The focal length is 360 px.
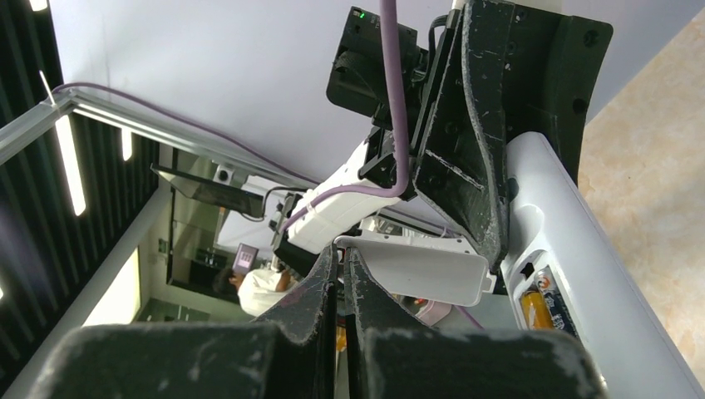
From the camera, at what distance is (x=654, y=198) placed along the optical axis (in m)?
0.452

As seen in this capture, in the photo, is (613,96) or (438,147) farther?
(613,96)

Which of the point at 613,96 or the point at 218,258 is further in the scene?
the point at 218,258

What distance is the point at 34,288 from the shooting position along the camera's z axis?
3.132 metres

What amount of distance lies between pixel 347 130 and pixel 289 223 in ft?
1.060

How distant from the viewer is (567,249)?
0.114 meters

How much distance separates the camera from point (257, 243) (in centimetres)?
383.4

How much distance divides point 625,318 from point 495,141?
83 millimetres

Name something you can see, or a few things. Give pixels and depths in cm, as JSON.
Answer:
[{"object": "orange-copper battery", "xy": [536, 306], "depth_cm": 12.1}, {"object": "thin white battery cover", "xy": [416, 268], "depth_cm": 13.7}]

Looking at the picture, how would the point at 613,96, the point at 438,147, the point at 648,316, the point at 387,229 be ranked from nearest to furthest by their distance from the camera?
the point at 648,316, the point at 438,147, the point at 613,96, the point at 387,229

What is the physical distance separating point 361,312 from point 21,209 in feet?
12.029

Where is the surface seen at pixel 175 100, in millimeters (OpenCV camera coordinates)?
(-362, -207, 727)

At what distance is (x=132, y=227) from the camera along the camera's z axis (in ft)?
13.865

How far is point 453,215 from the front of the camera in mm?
184

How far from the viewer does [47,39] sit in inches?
92.74

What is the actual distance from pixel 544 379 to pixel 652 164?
0.584 m

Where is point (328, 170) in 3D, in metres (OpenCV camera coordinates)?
(-0.054, -0.070, 0.808)

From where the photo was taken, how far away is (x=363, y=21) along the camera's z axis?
0.248 m
